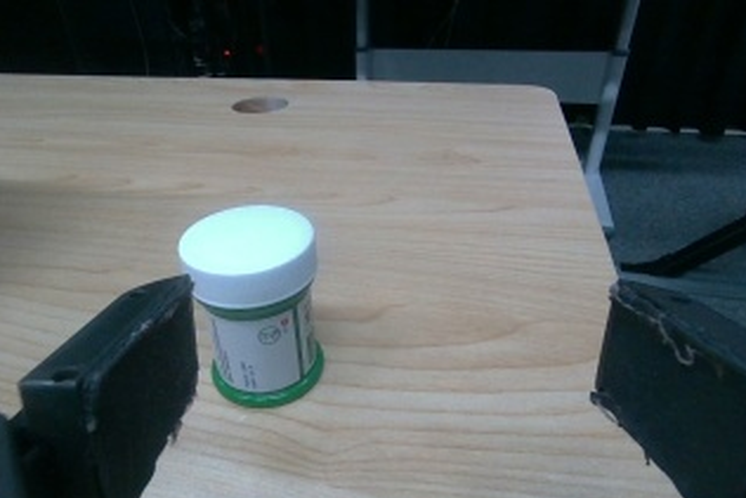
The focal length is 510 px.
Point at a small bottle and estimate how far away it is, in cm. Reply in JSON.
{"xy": [249, 246], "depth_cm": 14.6}
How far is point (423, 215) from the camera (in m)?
0.266
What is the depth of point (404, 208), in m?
0.271
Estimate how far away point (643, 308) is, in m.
0.082
